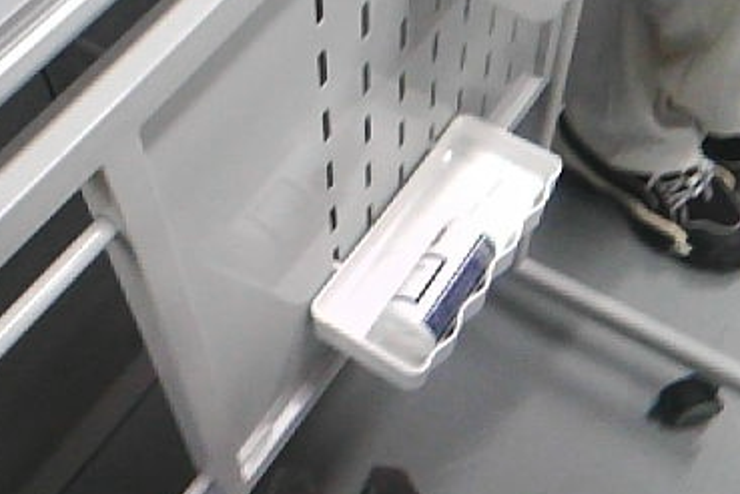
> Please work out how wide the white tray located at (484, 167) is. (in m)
~0.089 metres
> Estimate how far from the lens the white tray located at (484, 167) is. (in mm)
~706 millimetres
